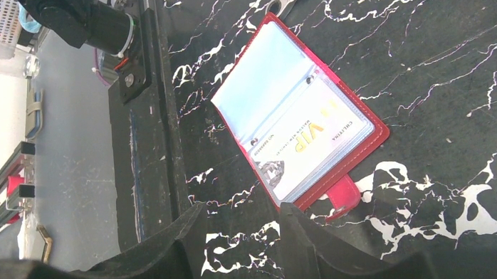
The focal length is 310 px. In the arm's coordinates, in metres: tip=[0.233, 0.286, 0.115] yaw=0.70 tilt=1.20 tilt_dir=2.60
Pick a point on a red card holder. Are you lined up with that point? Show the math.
Red card holder: pixel (335, 185)
Going straight down, the gripper lands at: (332, 216)
Offset right in the image ≈ 0.007 m
Offset up in the image ≈ 0.022 m
Image right, in the arm's axes = (cos(yaw), sin(yaw)) = (cos(0.70), sin(0.70)) = (0.765, 0.644)
Image up, in the arm's axes = (-sin(yaw), cos(yaw)) = (-0.644, 0.765)
Move = offset right × image right + offset up × image up = 0.007 × (0.765, 0.644) + 0.022 × (-0.644, 0.765) = (-0.009, 0.021) m
New position = tip + move = (0.233, 0.286) + (-0.009, 0.021) = (0.224, 0.307) m
Length of the move = √((-0.009)² + 0.021²) = 0.023 m
Lined up (within 0.02 m)? 0.023 ≥ 0.02, so no
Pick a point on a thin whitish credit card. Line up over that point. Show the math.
Thin whitish credit card: pixel (320, 129)
Going straight down, the gripper lands at: (332, 216)
Offset right in the image ≈ 0.002 m
Offset up in the image ≈ 0.063 m
Image right, in the arm's axes = (cos(yaw), sin(yaw)) = (cos(0.70), sin(0.70)) = (0.765, 0.644)
Image up, in the arm's axes = (-sin(yaw), cos(yaw)) = (-0.644, 0.765)
Move = offset right × image right + offset up × image up = 0.002 × (0.765, 0.644) + 0.063 × (-0.644, 0.765) = (-0.039, 0.049) m
New position = tip + move = (0.233, 0.286) + (-0.039, 0.049) = (0.194, 0.335) m
Length of the move = √((-0.039)² + 0.049²) = 0.063 m
Lined up already (within 0.02 m)? 0.063 ≥ 0.02, so no
